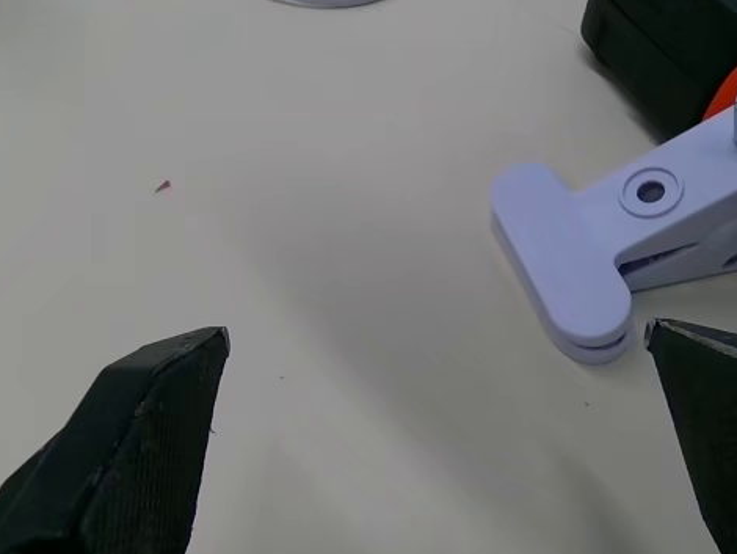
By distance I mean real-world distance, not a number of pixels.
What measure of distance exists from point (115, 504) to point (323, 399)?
11.0 centimetres

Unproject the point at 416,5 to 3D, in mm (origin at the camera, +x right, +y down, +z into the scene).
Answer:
(24, -134, 307)

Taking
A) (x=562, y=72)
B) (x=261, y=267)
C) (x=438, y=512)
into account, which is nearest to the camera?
(x=438, y=512)

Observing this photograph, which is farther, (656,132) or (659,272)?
(656,132)

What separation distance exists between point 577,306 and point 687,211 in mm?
40

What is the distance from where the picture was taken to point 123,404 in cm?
6.9

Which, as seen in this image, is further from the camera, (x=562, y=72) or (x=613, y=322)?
(x=562, y=72)

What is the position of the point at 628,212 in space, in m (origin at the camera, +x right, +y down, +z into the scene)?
(0.077, -0.019, 0.182)

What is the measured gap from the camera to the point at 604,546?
14.4cm

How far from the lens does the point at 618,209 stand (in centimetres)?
18.4

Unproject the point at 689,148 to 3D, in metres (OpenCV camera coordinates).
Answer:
(0.093, -0.037, 0.177)

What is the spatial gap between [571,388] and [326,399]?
0.071 m

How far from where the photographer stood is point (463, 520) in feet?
0.492

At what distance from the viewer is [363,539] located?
0.142 meters

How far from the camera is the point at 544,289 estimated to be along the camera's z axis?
0.599 ft

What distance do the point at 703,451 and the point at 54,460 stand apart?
0.081m

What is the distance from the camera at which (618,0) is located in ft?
0.810

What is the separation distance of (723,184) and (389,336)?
0.103 metres

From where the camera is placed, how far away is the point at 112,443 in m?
0.063

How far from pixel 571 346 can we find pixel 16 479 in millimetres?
151

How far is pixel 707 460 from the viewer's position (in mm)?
82

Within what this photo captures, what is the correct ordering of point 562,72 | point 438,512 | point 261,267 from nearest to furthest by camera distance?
point 438,512 < point 261,267 < point 562,72

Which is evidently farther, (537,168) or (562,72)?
(562,72)
